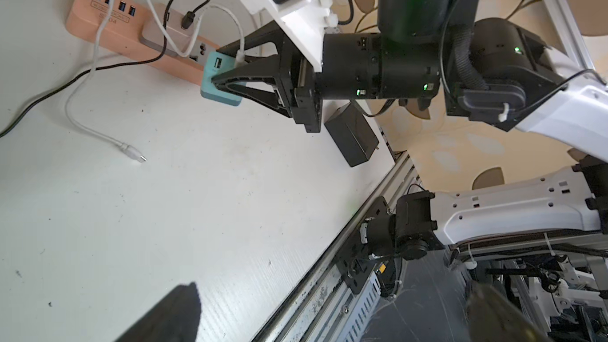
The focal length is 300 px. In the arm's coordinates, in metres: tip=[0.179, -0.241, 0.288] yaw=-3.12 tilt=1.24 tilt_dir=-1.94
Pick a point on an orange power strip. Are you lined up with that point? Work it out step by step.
Orange power strip: pixel (121, 37)
Spot straight below the gripper: (90, 332)
Gap right in the image ≈ -0.078 m (measured in the arm's xy plane; from this camera angle, the point appears right of the landing spot)
Gap up in the image ≈ 0.246 m
Image right, in the arm's axes = (cos(yaw), sin(yaw)) = (cos(-3.12), sin(-3.12)) = (-1.000, -0.022)
Image up, in the arm's axes = (-sin(yaw), cos(yaw)) = (0.022, -1.000)
Move = gap right × image right + gap up × image up = -0.078 × (-1.000, -0.022) + 0.246 × (0.022, -1.000) = (0.083, -0.244) m
New position = tip + move = (0.179, -0.241) + (0.083, -0.244) = (0.262, -0.485) m
Distance to move = √(0.083² + (-0.244)²) = 0.258 m
Lined up (within 0.02 m)? 0.258 ≥ 0.02, so no
